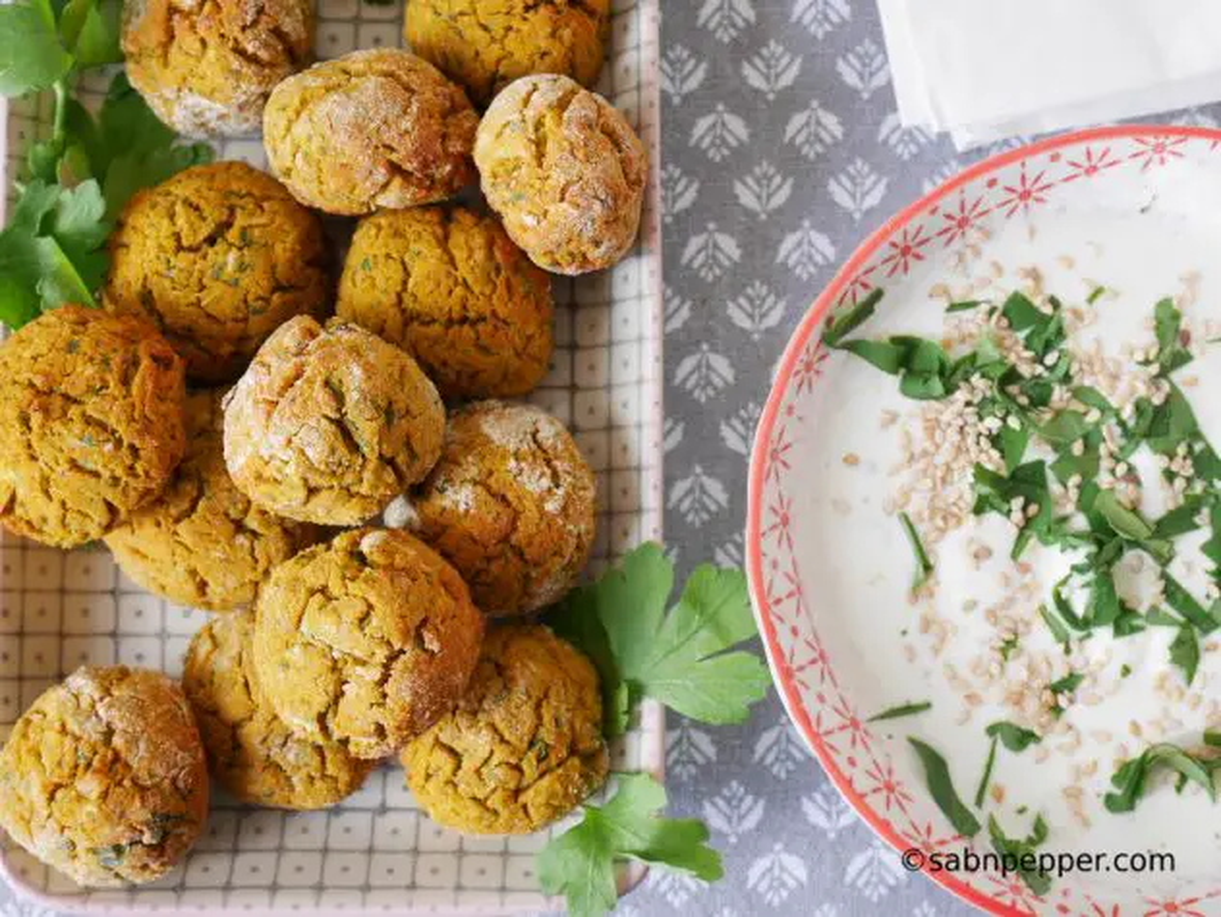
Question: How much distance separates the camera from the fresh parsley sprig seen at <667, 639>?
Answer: 364mm

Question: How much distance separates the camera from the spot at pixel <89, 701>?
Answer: 353mm

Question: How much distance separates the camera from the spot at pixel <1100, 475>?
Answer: 384mm

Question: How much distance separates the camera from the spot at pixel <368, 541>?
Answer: 341mm

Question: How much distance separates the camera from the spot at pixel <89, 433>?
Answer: 343mm

